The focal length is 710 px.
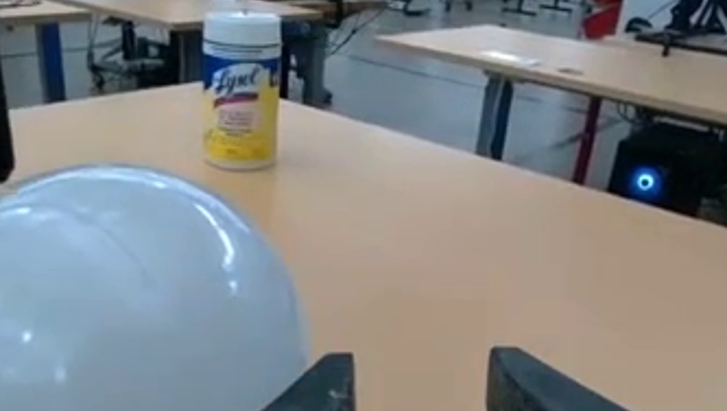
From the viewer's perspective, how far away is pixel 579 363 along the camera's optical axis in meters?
0.594

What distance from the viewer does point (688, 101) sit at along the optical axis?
1.751 metres

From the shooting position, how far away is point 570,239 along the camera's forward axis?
0.848m

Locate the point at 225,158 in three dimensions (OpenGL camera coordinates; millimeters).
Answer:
(-192, 64, -989)

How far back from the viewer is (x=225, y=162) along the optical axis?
0.991 meters

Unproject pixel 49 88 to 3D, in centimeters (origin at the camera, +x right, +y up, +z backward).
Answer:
(-139.1, 51.2, -314.1)

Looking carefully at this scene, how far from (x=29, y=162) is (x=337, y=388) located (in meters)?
0.974

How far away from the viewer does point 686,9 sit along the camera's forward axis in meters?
2.603

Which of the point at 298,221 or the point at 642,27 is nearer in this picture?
the point at 298,221

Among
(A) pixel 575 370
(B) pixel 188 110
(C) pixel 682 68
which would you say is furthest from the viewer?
(C) pixel 682 68

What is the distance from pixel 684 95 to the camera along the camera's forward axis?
1.828 metres

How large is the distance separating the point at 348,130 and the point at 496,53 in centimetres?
111.8

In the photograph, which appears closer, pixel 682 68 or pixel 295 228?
pixel 295 228

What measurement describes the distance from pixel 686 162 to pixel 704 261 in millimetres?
1590

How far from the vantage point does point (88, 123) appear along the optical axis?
3.749ft

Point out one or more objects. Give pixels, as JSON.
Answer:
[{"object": "lightbulb", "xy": [99, 353]}]

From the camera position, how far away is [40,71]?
3.123 metres

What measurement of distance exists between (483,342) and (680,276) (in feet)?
0.944
